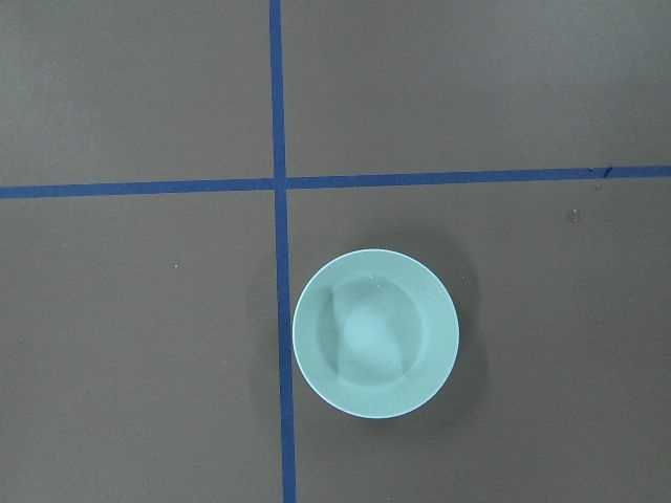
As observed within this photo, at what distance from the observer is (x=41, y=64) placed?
419mm

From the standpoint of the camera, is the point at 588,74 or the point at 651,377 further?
the point at 588,74

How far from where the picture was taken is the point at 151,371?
385 millimetres

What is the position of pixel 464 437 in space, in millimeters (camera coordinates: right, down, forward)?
(103, 146, 386)

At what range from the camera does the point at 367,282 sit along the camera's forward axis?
0.394 meters

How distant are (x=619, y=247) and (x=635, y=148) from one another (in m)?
0.092

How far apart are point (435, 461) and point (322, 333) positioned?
134 millimetres

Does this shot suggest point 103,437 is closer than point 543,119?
Yes

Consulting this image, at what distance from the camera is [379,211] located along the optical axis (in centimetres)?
41.1

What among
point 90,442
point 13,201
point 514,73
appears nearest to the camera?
point 90,442

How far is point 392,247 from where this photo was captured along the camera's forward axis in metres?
0.407

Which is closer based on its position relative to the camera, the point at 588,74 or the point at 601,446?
the point at 601,446

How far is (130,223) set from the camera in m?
0.402

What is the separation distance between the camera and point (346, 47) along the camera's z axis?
43.0 cm

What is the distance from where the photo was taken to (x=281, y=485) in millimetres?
377

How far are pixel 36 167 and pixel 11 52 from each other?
0.353 ft

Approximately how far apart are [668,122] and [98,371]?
0.529m

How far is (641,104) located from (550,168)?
10.5 centimetres

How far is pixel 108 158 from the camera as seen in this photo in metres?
0.409

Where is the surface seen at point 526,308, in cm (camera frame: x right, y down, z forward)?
(15.8, 4.5, 40.2)

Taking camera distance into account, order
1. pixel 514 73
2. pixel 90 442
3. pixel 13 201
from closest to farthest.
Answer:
pixel 90 442 < pixel 13 201 < pixel 514 73

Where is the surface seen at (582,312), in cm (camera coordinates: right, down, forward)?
(20.4, 4.9, 40.2)

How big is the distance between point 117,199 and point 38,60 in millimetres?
146
